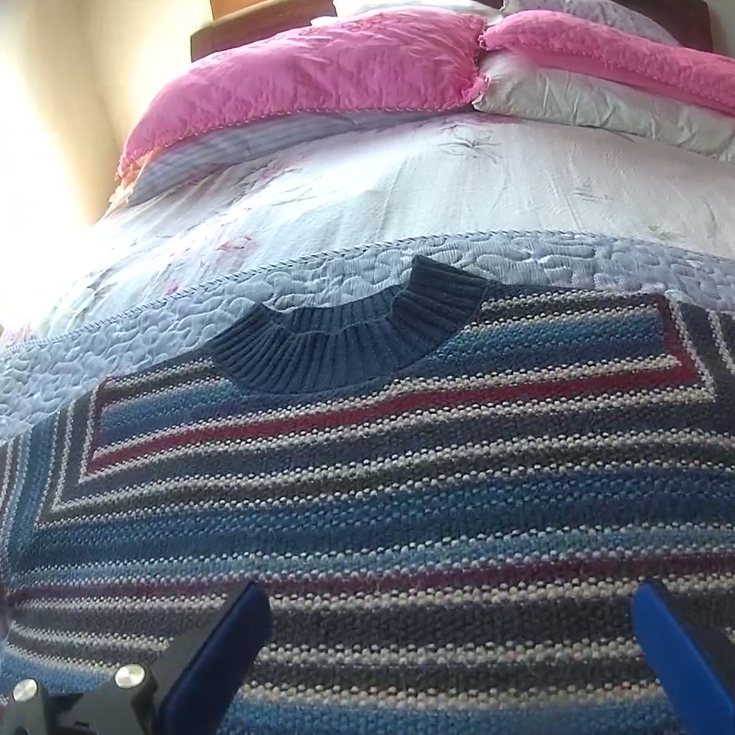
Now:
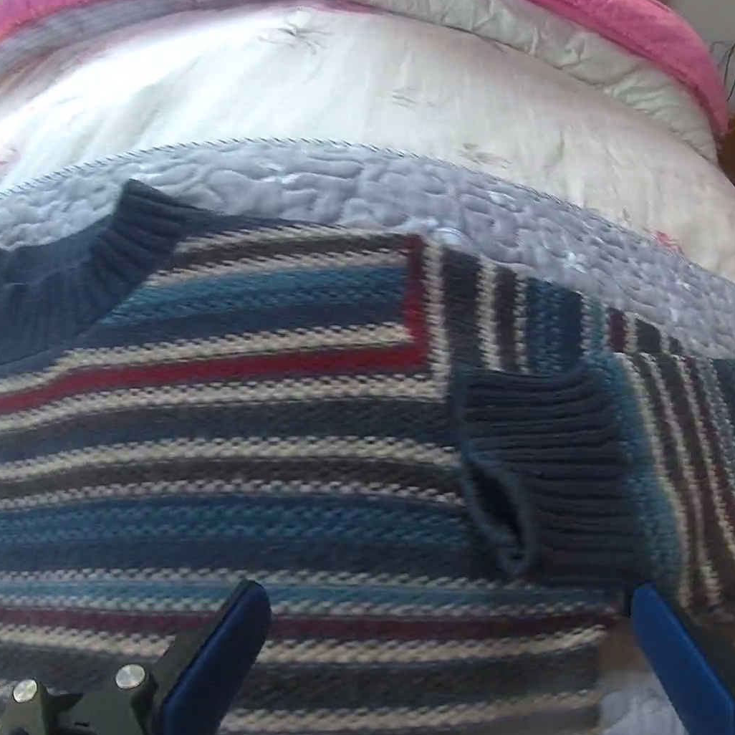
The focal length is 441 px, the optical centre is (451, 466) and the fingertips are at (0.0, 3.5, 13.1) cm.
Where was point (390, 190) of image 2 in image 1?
[621, 265]
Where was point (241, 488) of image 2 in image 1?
[588, 468]
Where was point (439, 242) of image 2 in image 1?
[673, 298]
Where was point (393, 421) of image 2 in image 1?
[686, 417]
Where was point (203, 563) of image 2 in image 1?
[566, 522]
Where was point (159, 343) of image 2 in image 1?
[489, 373]
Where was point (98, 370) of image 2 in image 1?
[433, 393]
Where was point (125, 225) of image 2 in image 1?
[428, 289]
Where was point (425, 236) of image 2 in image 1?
[664, 294]
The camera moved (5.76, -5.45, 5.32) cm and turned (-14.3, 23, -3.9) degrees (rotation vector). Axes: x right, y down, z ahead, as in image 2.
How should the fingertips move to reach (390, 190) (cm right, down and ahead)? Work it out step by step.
Match in image 1: (621, 265)
Lens distortion: too large to triangulate
Depth: about 20.7 cm
Right of the camera: about -3.4 cm
Down from the camera: about -15.2 cm
Offset = (right, down, depth) - fingertips = (-3.4, -15.2, 20.7) - (0.0, 3.5, 13.1) = (-3.4, -18.7, 7.6) cm
Between the fingers? no
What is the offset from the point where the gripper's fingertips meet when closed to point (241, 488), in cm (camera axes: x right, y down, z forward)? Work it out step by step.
Match in image 1: (588, 468)
Lens distortion: too large to triangulate
Depth: about 14.1 cm
Right of the camera: about -7.3 cm
Down from the camera: about 0.8 cm
Offset = (right, down, depth) - fingertips = (-7.3, 0.8, 14.1) - (0.0, 3.5, 13.1) = (-7.3, -2.7, 1.0) cm
Between the fingers? no
